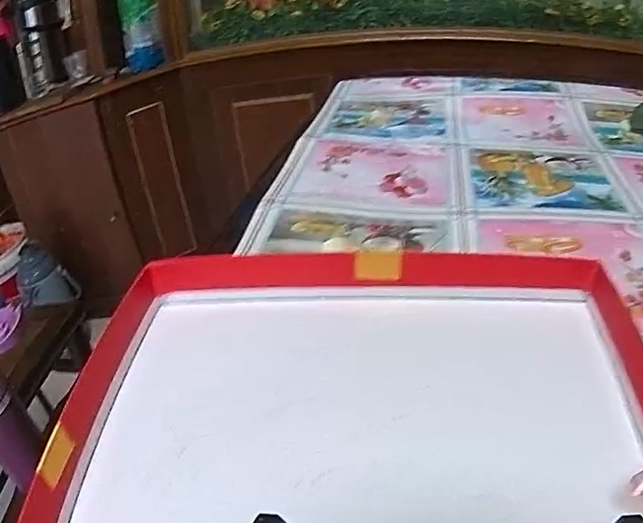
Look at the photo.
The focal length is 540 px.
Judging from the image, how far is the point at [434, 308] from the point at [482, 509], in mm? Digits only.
126
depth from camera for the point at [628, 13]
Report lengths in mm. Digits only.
1188
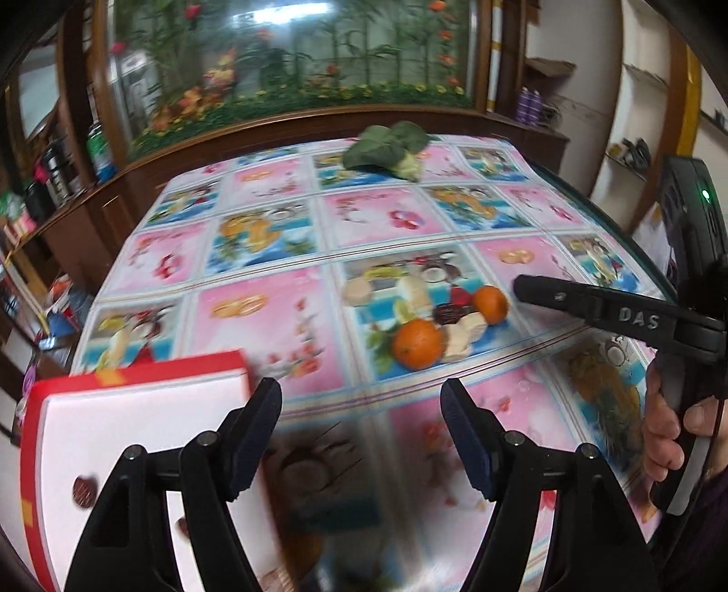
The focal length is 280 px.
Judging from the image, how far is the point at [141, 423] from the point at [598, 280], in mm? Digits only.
480
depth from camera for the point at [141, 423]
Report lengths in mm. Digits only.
145
